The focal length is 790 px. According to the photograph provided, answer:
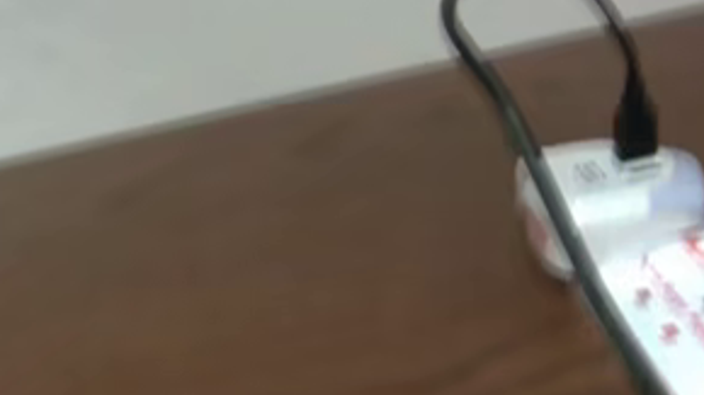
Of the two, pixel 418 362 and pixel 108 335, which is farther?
pixel 108 335

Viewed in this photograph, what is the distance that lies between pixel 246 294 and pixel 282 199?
0.09 meters

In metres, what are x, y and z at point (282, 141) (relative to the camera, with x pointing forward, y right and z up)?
(0.552, -0.050, 0.039)

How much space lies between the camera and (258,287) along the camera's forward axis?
1.350 ft

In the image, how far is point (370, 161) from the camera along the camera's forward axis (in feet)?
1.67

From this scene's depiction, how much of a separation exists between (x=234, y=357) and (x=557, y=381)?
0.471ft

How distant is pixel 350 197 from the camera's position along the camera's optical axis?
474 millimetres

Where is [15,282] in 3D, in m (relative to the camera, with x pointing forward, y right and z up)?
(0.457, -0.204, -0.051)

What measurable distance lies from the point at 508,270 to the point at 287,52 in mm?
291

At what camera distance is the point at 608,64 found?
0.56 m

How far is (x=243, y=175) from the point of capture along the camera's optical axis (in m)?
0.52

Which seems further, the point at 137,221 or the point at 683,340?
the point at 137,221

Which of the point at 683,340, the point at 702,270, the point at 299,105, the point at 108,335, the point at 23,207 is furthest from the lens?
the point at 299,105

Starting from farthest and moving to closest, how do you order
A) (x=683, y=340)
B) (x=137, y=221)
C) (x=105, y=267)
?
(x=137, y=221), (x=105, y=267), (x=683, y=340)

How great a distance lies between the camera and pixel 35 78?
587 mm

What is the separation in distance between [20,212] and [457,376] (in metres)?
0.35

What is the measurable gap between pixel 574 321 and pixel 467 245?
0.248 feet

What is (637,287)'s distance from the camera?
12.98 inches

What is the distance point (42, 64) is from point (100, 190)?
121 millimetres

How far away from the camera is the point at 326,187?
48.8 centimetres

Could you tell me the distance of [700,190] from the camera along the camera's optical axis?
346mm

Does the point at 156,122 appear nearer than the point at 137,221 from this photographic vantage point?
No

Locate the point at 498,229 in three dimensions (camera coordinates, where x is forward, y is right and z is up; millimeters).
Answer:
(419, 74, -17)
